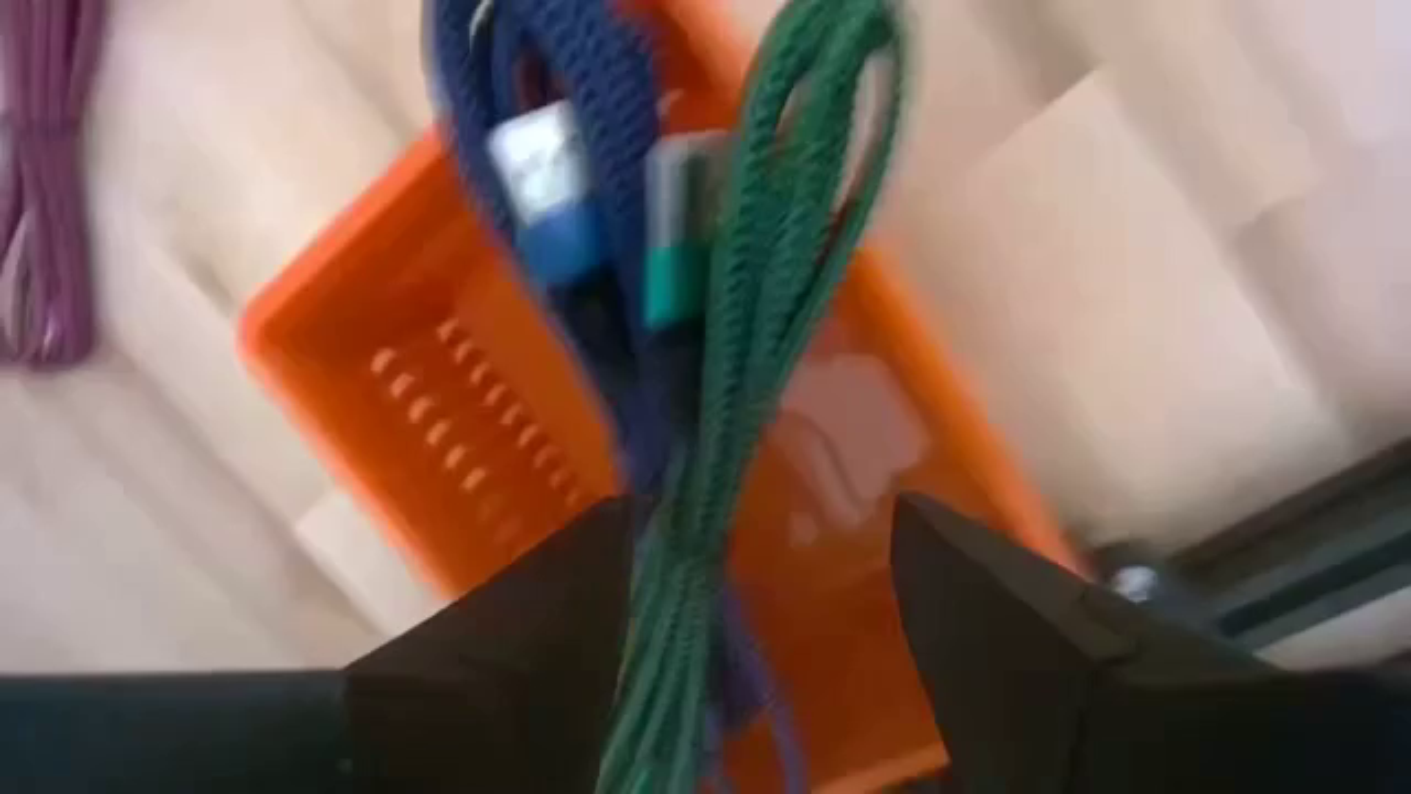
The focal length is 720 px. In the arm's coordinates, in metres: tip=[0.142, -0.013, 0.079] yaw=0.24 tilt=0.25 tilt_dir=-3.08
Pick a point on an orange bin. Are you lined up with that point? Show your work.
Orange bin: at (404, 351)
Where the gripper would land: (820, 374)
Offset right in the image ≈ -0.096 m
Offset up in the image ≈ 0.009 m
Image right, in the arm's axes = (cos(yaw), sin(yaw)) = (cos(0.24), sin(0.24)) = (0.971, 0.238)
Image up, in the arm's axes = (-sin(yaw), cos(yaw)) = (-0.238, 0.971)
Move = offset right × image right + offset up × image up = -0.096 × (0.971, 0.238) + 0.009 × (-0.238, 0.971) = (-0.095, -0.014) m
Goal = tip + move = (0.142, -0.013) + (-0.095, -0.014) = (0.047, -0.027) m
Distance to move = √((-0.095)² + (-0.014)²) = 0.096 m
Lined up (within 0.02 m)? 0.096 ≥ 0.02, so no
